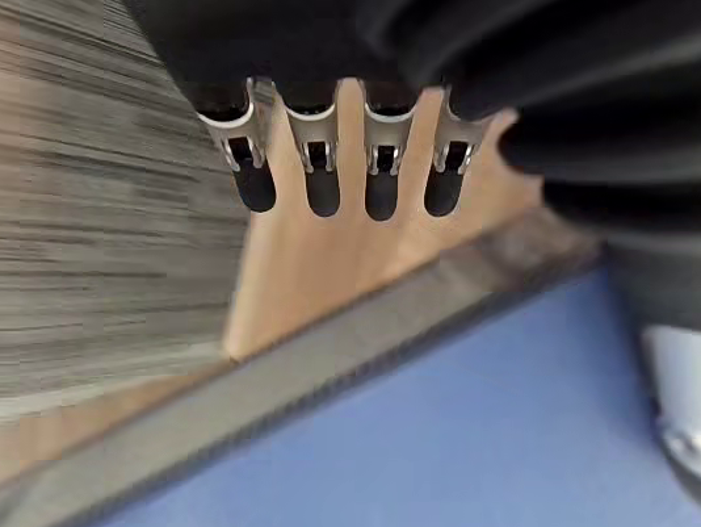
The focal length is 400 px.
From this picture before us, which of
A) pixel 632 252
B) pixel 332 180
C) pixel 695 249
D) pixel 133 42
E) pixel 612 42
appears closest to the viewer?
pixel 612 42

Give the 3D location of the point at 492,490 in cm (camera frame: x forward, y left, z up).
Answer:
(17.7, -6.6, -10.5)

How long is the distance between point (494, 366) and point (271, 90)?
627 mm

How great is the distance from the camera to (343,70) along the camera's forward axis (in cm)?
7.1

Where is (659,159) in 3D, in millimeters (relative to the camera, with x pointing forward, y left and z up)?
(65, -51, 17)

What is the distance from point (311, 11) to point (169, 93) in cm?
63.5

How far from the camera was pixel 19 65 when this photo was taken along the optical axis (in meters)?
0.49

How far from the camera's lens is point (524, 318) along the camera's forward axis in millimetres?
205

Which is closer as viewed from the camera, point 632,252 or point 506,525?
point 632,252

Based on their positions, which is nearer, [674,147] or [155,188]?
[674,147]

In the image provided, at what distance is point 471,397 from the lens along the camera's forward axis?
197 millimetres

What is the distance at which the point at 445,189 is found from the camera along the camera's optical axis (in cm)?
14.1

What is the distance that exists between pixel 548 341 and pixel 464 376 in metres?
0.05

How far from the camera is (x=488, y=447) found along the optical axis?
18.4 centimetres

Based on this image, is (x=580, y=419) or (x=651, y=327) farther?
(x=580, y=419)

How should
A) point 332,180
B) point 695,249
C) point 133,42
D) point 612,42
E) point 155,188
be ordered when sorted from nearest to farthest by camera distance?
point 612,42
point 695,249
point 332,180
point 133,42
point 155,188

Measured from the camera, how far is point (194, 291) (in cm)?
77.1

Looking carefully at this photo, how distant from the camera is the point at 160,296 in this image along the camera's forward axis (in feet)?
2.41

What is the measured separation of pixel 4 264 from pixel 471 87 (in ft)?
2.34

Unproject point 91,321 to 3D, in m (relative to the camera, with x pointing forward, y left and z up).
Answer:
(0.679, 0.432, -0.097)

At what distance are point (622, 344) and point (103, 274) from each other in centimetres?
71.0

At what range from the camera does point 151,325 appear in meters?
0.75

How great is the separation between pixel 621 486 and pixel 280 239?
0.68m
